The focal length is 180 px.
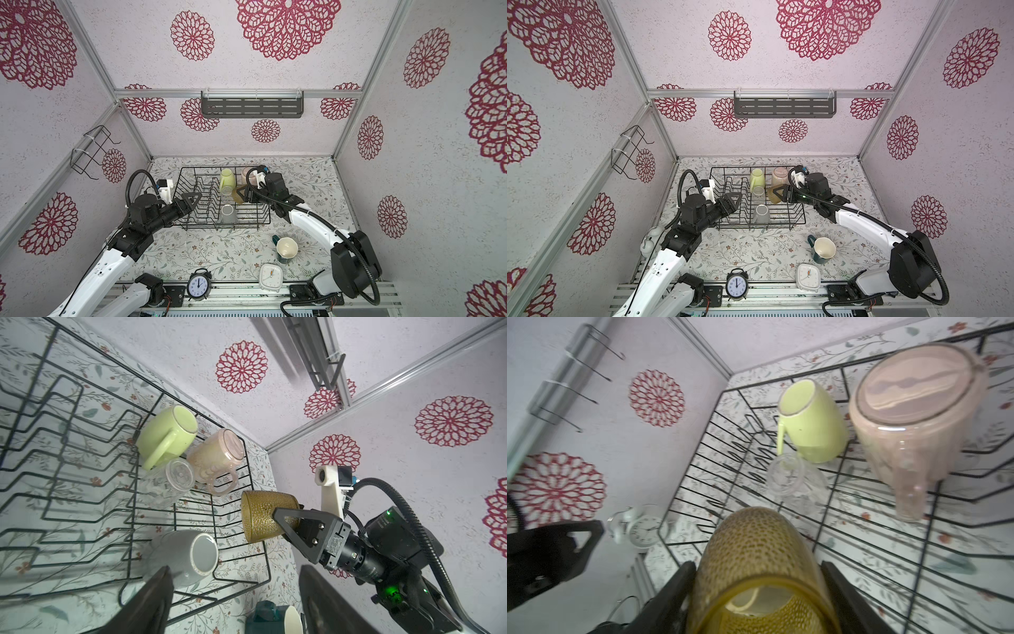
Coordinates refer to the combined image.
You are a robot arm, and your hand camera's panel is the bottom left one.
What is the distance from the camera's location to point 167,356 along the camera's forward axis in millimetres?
477

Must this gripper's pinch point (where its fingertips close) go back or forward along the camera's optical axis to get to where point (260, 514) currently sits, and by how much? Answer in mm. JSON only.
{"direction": "forward", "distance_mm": 146}

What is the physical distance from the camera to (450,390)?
59.5cm

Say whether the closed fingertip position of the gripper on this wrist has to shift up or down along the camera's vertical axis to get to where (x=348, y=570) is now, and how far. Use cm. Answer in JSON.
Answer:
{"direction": "down", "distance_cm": 7.2}

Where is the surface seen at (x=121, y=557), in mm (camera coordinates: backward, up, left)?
(-272, -121, 184)

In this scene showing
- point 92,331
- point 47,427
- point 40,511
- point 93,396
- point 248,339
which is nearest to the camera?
point 40,511

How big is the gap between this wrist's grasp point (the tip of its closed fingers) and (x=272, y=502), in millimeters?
165

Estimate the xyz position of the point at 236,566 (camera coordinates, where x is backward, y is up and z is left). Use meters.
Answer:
(-0.450, -0.222, 0.011)

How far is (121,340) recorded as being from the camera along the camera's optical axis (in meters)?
0.423

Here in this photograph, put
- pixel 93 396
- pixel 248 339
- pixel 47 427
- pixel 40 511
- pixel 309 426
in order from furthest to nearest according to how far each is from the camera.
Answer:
pixel 309 426 → pixel 248 339 → pixel 93 396 → pixel 47 427 → pixel 40 511

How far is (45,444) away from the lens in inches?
9.85

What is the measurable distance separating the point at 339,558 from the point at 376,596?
10.9 cm

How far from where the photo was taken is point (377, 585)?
0.256 meters

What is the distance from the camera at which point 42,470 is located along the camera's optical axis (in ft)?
0.784

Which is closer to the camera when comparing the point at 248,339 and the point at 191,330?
the point at 191,330

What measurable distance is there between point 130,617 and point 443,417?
926mm

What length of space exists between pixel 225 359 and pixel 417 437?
0.709 meters

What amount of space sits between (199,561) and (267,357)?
553 millimetres

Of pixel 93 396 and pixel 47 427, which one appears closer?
pixel 47 427

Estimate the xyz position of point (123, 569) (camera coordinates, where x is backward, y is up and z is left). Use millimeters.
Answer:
(-270, -137, 178)

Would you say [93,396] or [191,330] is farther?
[191,330]

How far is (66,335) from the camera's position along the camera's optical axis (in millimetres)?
330

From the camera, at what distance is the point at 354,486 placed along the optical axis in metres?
0.264

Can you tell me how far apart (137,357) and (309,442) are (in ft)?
2.453

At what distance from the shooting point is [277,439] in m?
0.943

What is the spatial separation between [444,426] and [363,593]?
0.613 metres

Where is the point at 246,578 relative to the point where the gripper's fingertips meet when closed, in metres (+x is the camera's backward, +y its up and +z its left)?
(-0.368, -0.207, -0.014)
